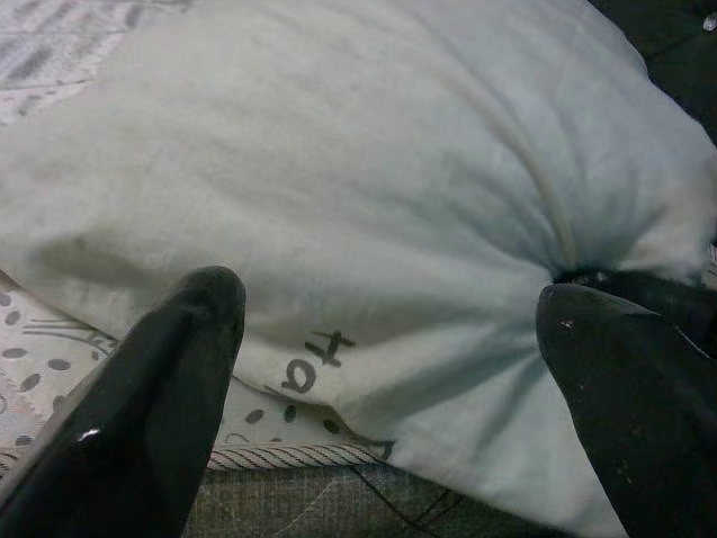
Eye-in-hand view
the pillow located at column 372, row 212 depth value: 15.6 cm.
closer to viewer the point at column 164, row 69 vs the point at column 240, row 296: The point at column 240, row 296.
